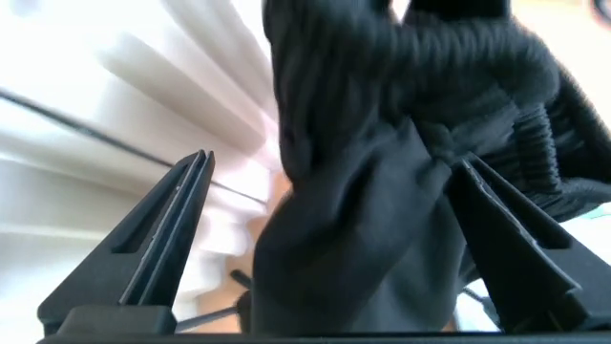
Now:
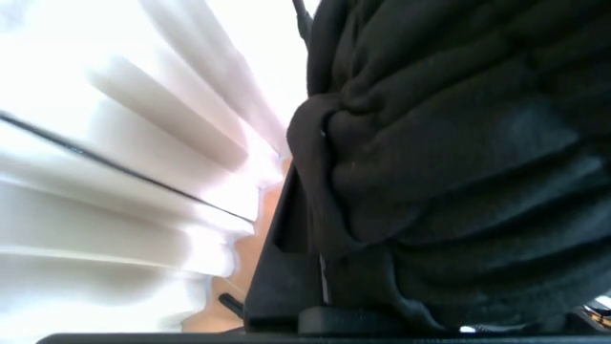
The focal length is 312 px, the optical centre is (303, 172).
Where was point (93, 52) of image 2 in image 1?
[104, 33]
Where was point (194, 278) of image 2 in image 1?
[208, 257]
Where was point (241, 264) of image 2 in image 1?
[253, 242]
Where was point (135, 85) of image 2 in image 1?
[146, 66]
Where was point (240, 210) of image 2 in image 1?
[252, 192]
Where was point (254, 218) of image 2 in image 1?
[265, 199]
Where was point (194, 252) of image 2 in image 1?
[206, 231]
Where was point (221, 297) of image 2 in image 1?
[232, 273]
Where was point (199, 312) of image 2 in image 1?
[213, 288]
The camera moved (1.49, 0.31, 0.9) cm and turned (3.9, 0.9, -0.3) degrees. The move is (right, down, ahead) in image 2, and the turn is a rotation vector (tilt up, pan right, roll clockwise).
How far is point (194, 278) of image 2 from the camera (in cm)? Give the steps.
In image 1: (208, 257)
Lens distortion: small
Without the rotation = (208, 257) rotated by (-3.9, -0.9, 0.3) degrees = (200, 280)
Shift in x = 200 - 194 = 6 px, too small to triangulate
Depth by eye: about 121.8 cm
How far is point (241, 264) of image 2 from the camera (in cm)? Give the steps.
In image 1: (253, 242)
Lens distortion: small
Without the rotation = (253, 242) rotated by (-3.9, -0.9, 0.3) degrees = (247, 265)
Shift in x = 247 - 241 = 6 px, too small to triangulate
Depth by eye: about 136.6 cm
